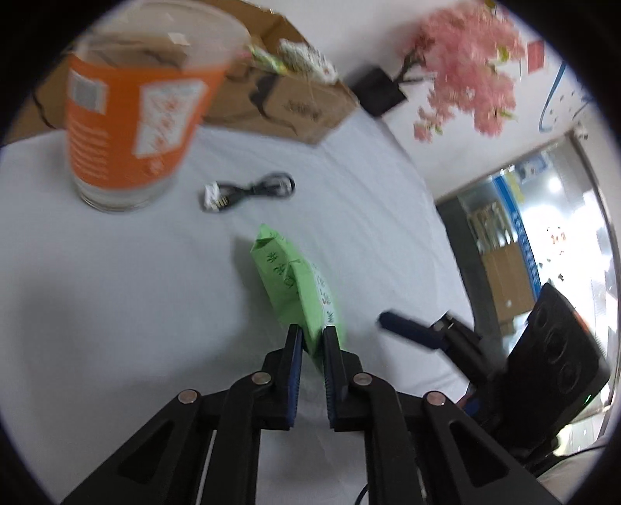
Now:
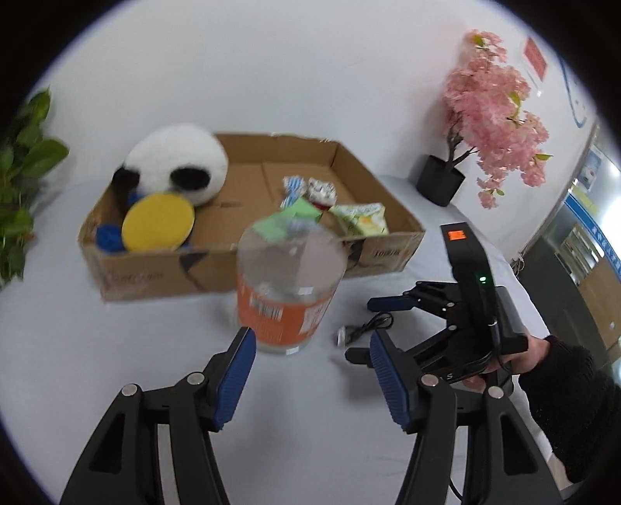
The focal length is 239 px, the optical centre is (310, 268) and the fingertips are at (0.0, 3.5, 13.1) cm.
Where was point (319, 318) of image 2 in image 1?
[177, 136]
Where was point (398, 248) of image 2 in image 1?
[319, 111]
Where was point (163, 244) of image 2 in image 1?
out of view
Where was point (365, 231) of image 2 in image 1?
[283, 75]
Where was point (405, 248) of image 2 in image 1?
[327, 114]
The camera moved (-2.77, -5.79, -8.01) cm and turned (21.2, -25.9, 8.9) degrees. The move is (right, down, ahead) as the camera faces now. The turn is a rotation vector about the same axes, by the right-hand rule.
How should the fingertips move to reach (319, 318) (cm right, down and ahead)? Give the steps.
Match in image 1: (177, 136)
Lens distortion: too large to triangulate
Depth ~ 19.0 cm
Right of the camera = (x - centre x) * depth / focal length = (319 - 310) * 19.0 / 239 = 0.7 cm
Down from the camera = (y - centre y) * depth / focal length = (318 - 268) * 19.0 / 239 = 4.0 cm
Offset = (right, down, depth) - fingertips = (0.7, 4.0, 19.0) - (0.0, 3.5, 13.1) = (0.7, 0.5, 5.9) cm
Between the fingers? no
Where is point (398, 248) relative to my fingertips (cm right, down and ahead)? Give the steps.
Match in image 1: (319, 111)
Lens distortion: too large to triangulate
Depth ~ 30.0 cm
Right of the camera ~ 11.6 cm
Down from the camera ~ -2.6 cm
Offset = (right, down, depth) - fingertips = (11.6, -2.6, 30.0) - (0.0, 3.5, 13.1) = (11.6, -6.1, 16.9) cm
Between the fingers? no
